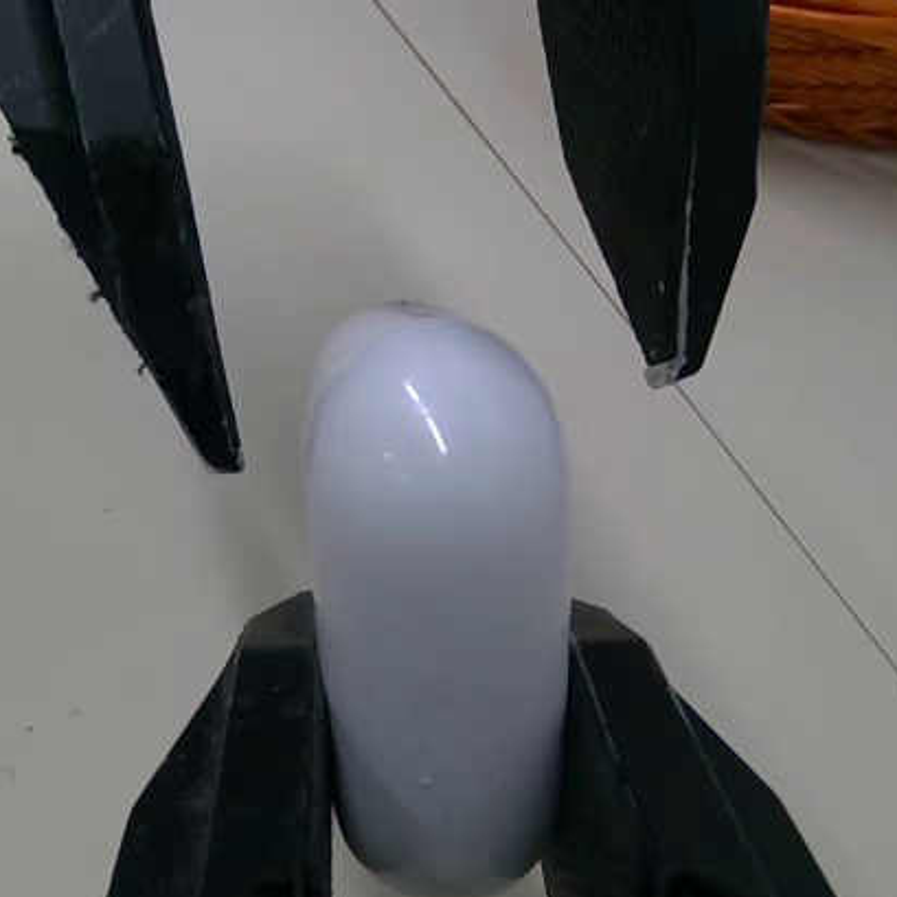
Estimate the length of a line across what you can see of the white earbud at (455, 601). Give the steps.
True span ≈ 2.0 cm
Opposite edges: (316, 605), (568, 598)
Apparent span = √((568 - 316)² + (605 - 598)²) = 252 px
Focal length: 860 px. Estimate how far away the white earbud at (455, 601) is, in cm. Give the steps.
Depth = focal length × true span / apparent span = 860 × 2.0 / 252 = 6.8 cm
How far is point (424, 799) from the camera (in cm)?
6.8
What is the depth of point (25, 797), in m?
0.176
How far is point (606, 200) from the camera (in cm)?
9.3
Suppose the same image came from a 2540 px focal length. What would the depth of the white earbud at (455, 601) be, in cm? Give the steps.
Depth = focal length × true span / apparent span = 2540 × 2.0 / 252 = 20.2 cm
